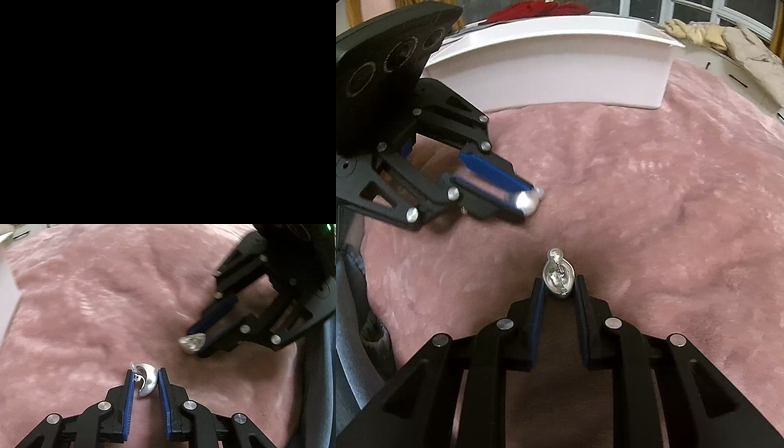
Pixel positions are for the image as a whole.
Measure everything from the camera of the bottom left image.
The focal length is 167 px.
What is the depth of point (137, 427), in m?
0.104
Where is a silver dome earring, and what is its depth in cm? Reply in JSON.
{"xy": [148, 381], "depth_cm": 11.3}
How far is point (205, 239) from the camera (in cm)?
22.5
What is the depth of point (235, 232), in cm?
47.9
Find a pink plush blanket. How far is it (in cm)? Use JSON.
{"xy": [101, 286], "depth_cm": 20.8}
